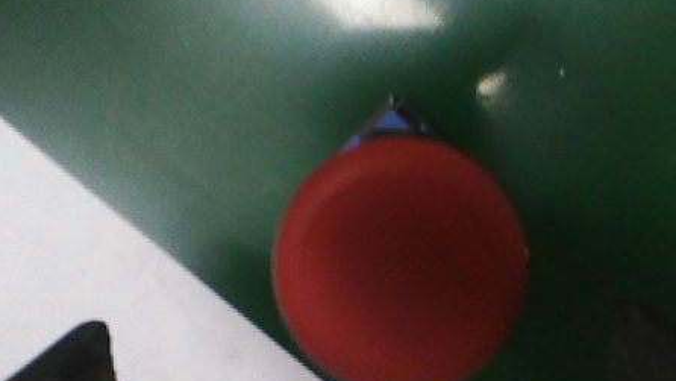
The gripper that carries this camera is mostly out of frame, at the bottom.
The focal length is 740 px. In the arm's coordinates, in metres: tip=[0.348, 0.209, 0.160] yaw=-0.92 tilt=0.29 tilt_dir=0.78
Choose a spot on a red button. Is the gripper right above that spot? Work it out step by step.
Red button: pixel (402, 255)
Going straight down, the gripper lands at: (374, 371)
Gap right in the picture ≈ 0.005 m
Gap up in the picture ≈ 0.019 m
Picture right, in the arm's axes = (cos(yaw), sin(yaw)) = (cos(-0.92), sin(-0.92)) = (0.606, -0.796)
Picture up, in the arm's axes = (-sin(yaw), cos(yaw)) = (0.796, 0.606)
Move = gap right * picture right + gap up * picture up = 0.005 * (0.606, -0.796) + 0.019 * (0.796, 0.606) = (0.018, 0.008) m
New position = tip + move = (0.348, 0.209) + (0.018, 0.008) = (0.366, 0.217) m
Length of the move = sqrt(0.018^2 + 0.008^2) = 0.01970 m
Lined up (within 0.02 m)? 0.01970 < 0.02, so yes
